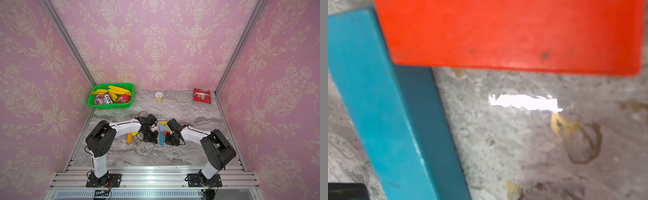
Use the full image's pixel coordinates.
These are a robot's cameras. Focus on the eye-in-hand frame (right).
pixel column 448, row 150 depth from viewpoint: 0.10 metres
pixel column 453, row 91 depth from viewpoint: 0.09 metres
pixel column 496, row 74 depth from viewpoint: 0.08 metres
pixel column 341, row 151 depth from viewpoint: 0.15 metres
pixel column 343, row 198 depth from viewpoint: 0.12 metres
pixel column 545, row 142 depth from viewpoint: 0.08 metres
